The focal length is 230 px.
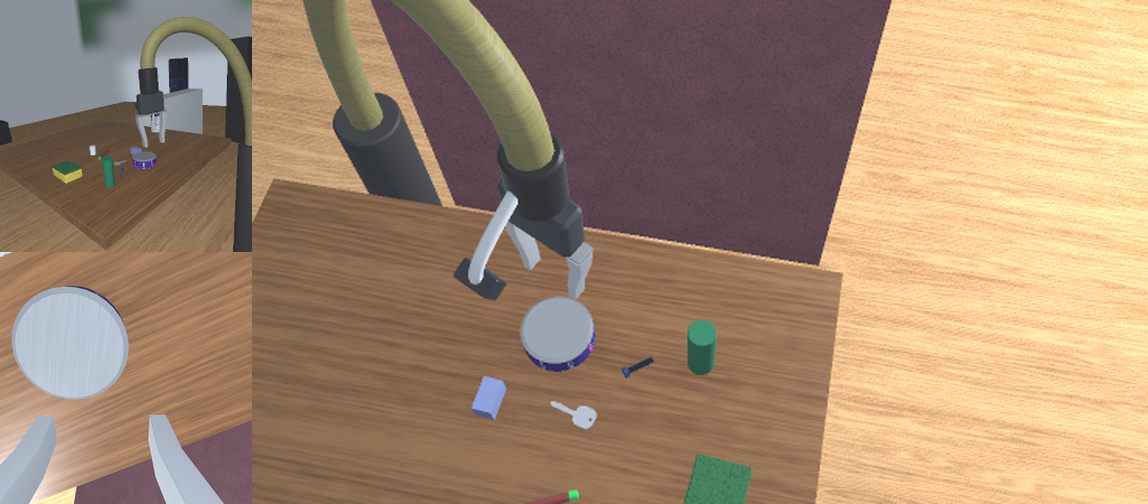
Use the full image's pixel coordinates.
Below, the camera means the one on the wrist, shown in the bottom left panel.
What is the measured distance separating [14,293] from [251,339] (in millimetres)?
205

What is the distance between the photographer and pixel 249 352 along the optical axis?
0.21 metres

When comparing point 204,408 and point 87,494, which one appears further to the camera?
point 87,494

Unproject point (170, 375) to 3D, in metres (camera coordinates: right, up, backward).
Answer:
(0.041, 0.002, -0.214)

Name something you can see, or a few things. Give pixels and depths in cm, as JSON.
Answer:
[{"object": "can", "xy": [70, 342], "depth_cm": 16.0}]

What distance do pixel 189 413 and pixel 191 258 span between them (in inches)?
5.53

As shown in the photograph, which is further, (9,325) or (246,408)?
(246,408)

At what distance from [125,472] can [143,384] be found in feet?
1.98

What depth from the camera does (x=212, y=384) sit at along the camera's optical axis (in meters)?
0.22

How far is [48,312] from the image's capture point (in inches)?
5.94

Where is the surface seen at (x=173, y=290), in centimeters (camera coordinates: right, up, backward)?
(3.8, 7.1, -18.5)

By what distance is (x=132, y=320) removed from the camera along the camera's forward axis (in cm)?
19.2

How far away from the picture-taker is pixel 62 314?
15.2 cm

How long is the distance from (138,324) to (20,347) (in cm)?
9.6

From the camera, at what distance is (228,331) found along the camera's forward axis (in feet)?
0.66

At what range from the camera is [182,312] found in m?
0.19

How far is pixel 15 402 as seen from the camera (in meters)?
0.21

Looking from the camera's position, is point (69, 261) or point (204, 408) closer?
point (69, 261)
